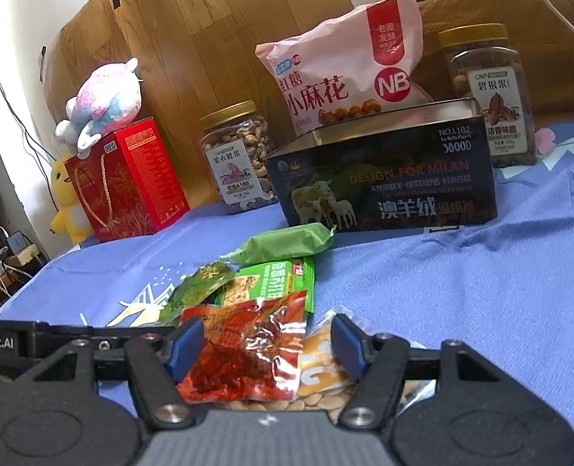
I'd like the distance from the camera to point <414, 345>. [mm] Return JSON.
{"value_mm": 144}
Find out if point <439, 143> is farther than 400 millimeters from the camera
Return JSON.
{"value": false}
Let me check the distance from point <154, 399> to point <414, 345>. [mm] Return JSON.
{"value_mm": 128}
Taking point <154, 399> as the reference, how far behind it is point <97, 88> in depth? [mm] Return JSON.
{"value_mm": 371}
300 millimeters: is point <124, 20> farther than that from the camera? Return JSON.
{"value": true}
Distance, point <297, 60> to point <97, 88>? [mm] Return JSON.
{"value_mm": 336}
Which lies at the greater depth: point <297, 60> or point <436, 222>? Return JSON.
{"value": "point <297, 60>"}
